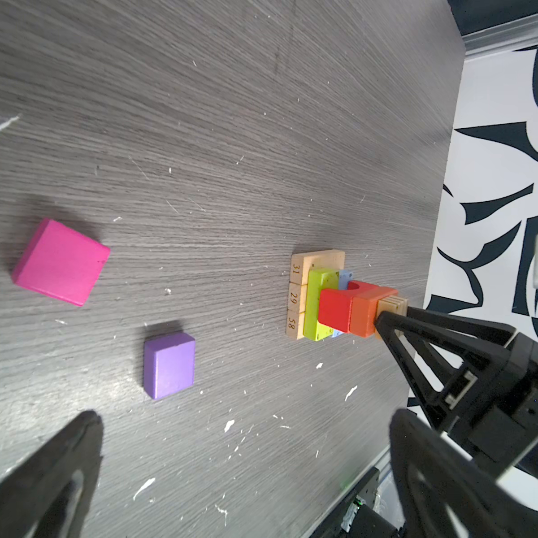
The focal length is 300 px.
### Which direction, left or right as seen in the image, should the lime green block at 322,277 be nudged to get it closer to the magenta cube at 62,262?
left

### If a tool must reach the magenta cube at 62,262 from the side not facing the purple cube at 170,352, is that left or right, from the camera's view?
left

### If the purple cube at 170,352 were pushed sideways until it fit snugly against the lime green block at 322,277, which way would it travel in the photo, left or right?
right

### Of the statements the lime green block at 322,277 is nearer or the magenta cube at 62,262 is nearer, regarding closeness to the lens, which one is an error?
the lime green block is nearer

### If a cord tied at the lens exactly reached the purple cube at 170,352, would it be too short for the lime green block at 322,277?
yes

